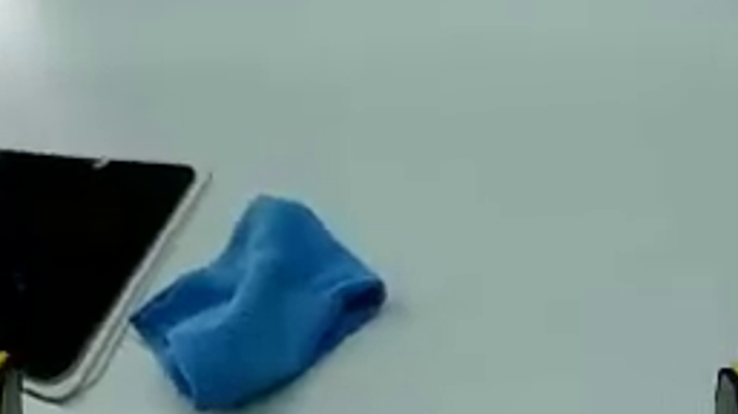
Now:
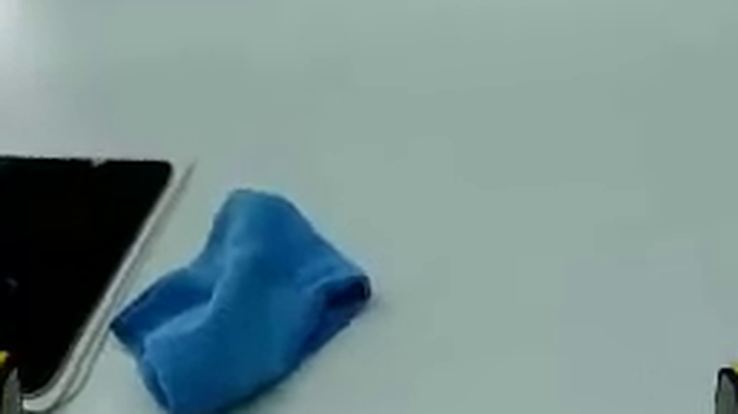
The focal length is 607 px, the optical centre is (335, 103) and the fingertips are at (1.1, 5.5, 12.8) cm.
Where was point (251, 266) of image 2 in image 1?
[272, 270]
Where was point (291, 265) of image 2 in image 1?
[309, 271]
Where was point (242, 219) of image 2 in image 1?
[264, 225]
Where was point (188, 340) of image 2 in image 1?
[210, 336]
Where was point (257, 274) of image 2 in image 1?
[276, 278]
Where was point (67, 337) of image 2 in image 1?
[85, 329]
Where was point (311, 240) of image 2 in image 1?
[330, 246]
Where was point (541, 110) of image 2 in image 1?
[553, 134]
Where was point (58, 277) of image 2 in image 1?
[72, 273]
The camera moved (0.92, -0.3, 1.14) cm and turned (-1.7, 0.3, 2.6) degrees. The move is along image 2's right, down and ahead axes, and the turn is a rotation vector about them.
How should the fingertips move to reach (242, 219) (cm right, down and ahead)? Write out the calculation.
Match in image 1: (264, 225)
Lens distortion: small
Without the rotation = (264, 225) rotated by (1.7, -0.3, -2.6) degrees = (266, 210)
Disparity in x = 266 - 242 = 24 px
Pixels from centre = 266 - 335 = -69 px
Depth = (focal length * move right - pixels from centre * move ahead) / disparity = (607 * 0.92 - (-69) * 1.14) / 24 = (558.44 - (-78.66)) / 24 = 637.1 / 24 = 26.5 cm
Right of the camera ~ -4.2 cm
Down from the camera ~ 5.2 cm
From the fingertips = (right, down, depth) - fingertips = (-4.2, 5.2, 26.5) - (1.1, 5.5, 12.8) = (-5.3, -0.3, 13.7) cm
Would closing now pinch that exact spot? no
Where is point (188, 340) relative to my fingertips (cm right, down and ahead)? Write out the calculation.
Match in image 1: (210, 336)
Lens distortion: too large to triangulate
Estimated depth ~ 19.9 cm
Right of the camera ~ -5.2 cm
Down from the camera ~ 8.4 cm
From the fingertips = (right, down, depth) - fingertips = (-5.2, 8.4, 19.9) - (1.1, 5.5, 12.8) = (-6.3, 2.9, 7.1) cm
Would closing now pinch that exact spot? no
